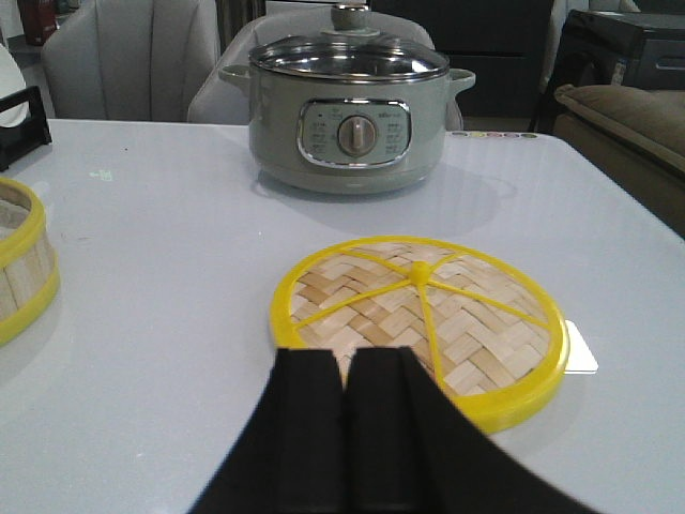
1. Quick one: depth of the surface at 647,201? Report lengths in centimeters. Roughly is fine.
121 centimeters
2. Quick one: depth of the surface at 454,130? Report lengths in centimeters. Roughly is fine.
93 centimeters
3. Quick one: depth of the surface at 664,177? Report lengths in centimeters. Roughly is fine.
116 centimeters
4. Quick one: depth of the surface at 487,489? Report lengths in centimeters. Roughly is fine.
7 centimeters
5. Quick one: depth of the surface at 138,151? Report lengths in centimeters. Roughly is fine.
73 centimeters
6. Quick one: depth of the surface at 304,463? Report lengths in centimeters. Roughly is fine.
8 centimeters
